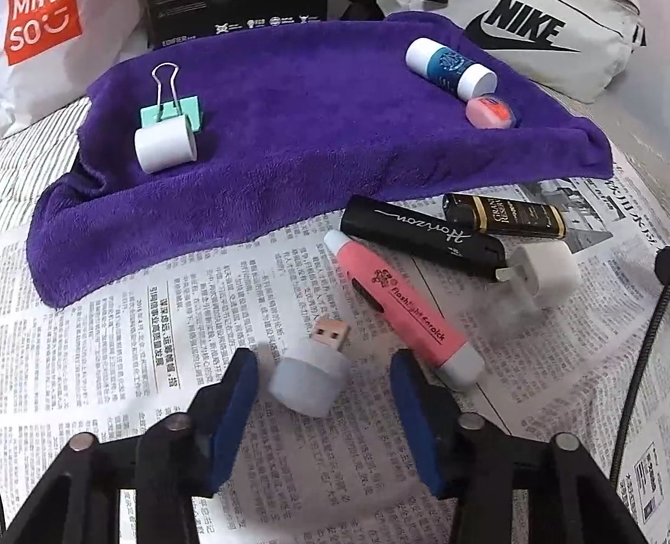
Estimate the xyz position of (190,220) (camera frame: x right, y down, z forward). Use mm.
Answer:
(-63, -23, 138)

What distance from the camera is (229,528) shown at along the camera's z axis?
87mm

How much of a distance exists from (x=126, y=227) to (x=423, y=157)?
14.1 cm

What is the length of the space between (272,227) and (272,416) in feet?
0.28

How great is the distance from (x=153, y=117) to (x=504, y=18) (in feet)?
1.17

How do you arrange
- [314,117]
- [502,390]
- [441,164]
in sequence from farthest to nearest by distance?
[314,117] > [441,164] > [502,390]

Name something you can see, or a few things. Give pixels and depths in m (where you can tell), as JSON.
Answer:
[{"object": "green binder clip", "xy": [172, 112]}, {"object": "newspaper", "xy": [119, 329], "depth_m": 0.127}, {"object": "white roll", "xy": [164, 145], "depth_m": 0.160}, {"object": "purple towel", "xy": [285, 137], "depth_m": 0.195}, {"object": "USB night light", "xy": [312, 373], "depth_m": 0.108}]

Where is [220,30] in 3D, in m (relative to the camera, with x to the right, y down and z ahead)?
(-0.130, -0.281, 0.302)

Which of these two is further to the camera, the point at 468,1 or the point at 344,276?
the point at 468,1

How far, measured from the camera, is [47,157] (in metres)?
0.20

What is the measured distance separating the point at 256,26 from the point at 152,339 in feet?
1.21

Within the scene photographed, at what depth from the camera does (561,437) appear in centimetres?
6.5

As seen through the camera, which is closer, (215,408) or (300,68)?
(215,408)

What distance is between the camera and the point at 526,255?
129 mm

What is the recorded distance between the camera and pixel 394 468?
0.335 feet

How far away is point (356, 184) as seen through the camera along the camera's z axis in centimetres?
15.4

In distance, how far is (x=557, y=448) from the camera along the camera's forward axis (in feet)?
0.20

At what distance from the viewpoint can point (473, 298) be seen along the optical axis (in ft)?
0.47
